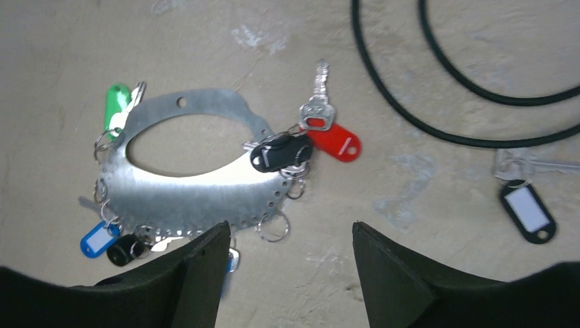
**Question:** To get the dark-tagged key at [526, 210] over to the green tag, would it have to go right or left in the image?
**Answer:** left

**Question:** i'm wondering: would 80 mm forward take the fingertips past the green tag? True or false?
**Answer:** false

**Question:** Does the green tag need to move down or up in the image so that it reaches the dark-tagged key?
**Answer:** down

